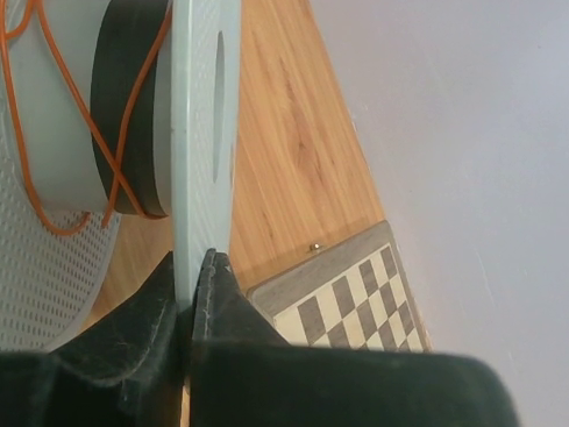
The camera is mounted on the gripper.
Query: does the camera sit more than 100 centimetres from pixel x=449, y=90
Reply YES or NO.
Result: NO
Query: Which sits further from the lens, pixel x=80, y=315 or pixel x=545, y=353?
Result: pixel x=545, y=353
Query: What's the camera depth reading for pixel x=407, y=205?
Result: 62 centimetres
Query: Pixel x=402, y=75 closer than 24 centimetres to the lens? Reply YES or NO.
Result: NO
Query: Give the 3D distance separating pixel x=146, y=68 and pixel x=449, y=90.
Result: 47 centimetres
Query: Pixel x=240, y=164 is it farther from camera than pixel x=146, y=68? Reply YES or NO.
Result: YES
